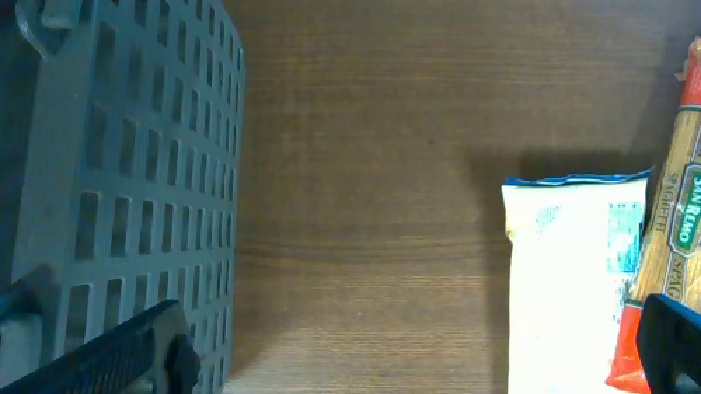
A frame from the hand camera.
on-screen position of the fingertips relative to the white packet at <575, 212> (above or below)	below
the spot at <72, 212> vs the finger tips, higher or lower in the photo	higher
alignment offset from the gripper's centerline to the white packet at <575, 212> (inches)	right by 5; down by 5
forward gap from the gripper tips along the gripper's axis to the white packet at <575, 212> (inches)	10
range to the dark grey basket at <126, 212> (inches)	8
